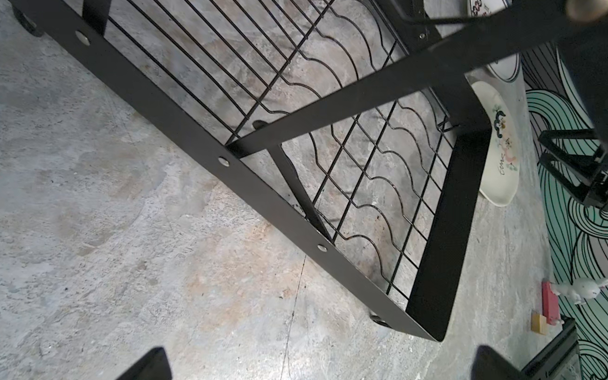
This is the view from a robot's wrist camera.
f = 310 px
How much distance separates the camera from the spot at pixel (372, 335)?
34.1 centimeters
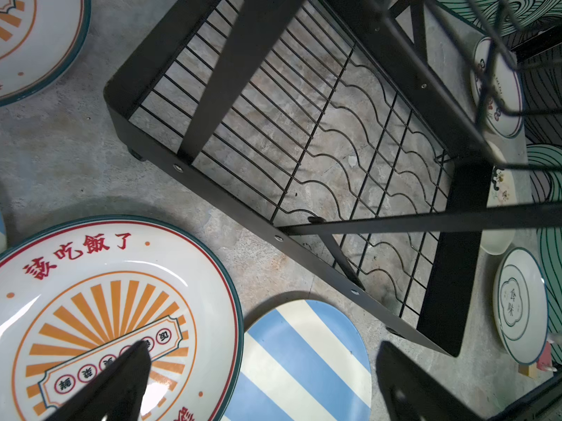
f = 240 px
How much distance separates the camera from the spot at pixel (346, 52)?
33.4 centimeters
